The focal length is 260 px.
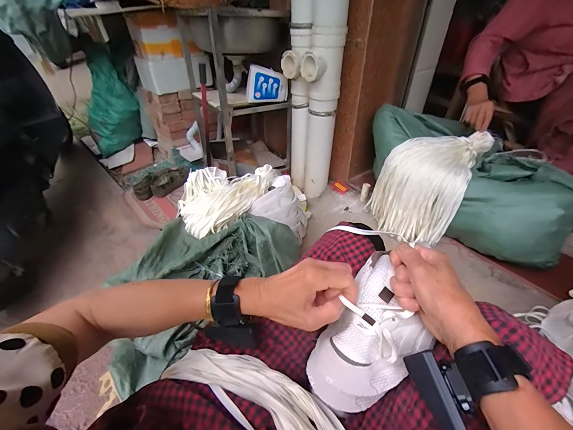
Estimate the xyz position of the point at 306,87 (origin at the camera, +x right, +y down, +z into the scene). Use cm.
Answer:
(7.7, -48.4, 97.7)

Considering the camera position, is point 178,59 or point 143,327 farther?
point 178,59

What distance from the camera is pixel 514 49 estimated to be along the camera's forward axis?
3.079ft

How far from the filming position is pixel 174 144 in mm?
1532

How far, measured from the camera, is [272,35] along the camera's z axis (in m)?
1.059

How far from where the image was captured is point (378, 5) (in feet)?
2.658

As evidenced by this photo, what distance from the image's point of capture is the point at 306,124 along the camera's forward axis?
3.531 ft

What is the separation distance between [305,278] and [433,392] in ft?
0.517

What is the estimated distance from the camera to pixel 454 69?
117.6cm

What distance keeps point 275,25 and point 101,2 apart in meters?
0.691

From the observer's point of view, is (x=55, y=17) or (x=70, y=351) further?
(x=55, y=17)

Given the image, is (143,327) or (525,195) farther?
(525,195)

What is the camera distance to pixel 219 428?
246 mm

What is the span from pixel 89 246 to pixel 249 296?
105.2 centimetres

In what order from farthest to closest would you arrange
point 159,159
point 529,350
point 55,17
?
point 159,159 > point 55,17 > point 529,350

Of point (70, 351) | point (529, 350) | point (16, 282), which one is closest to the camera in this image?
point (70, 351)

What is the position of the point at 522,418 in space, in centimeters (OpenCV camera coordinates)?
(16.7, 14.3, 18.2)

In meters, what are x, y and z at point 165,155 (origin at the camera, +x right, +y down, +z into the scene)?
(-0.731, -0.361, 1.553)

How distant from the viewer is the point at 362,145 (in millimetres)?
1147

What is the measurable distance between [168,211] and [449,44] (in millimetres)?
1494

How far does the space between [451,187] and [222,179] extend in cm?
71.2

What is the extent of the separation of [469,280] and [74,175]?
1855 mm

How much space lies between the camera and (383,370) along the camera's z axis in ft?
1.006
